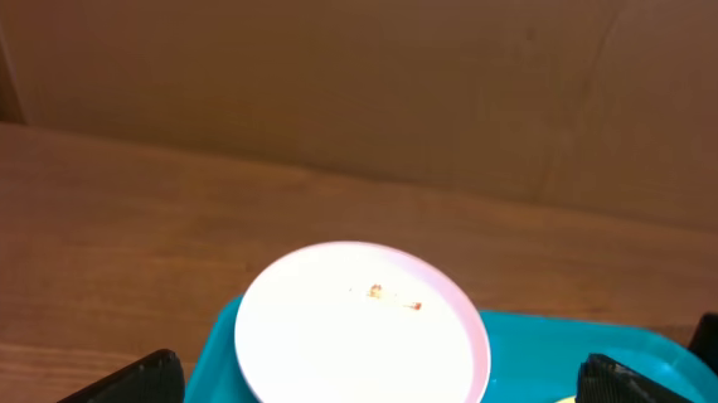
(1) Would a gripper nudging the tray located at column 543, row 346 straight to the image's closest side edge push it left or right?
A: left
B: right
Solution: B
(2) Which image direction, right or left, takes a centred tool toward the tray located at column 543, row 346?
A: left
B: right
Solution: B
